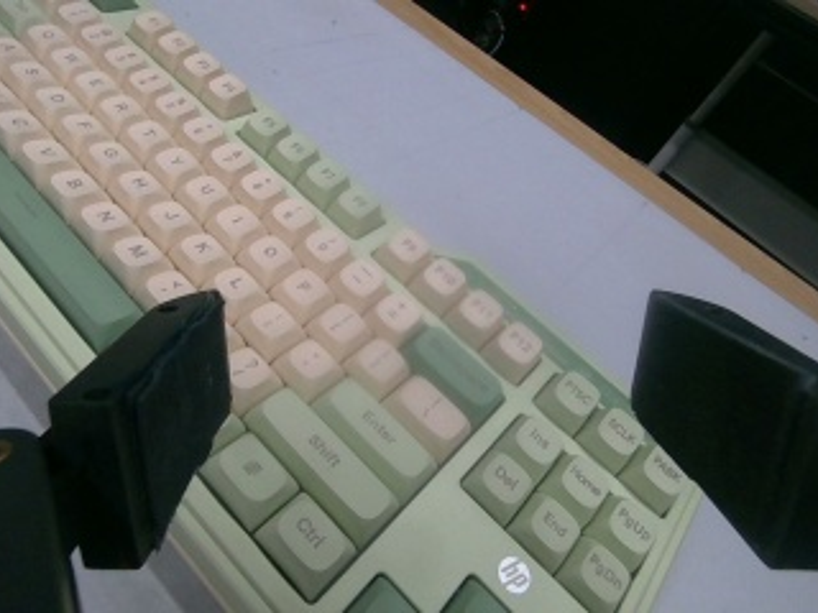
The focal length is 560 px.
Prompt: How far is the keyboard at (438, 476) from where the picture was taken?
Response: ~17.4 cm

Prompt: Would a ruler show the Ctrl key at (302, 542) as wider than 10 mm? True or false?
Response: true

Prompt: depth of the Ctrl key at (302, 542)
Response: ~14.3 cm

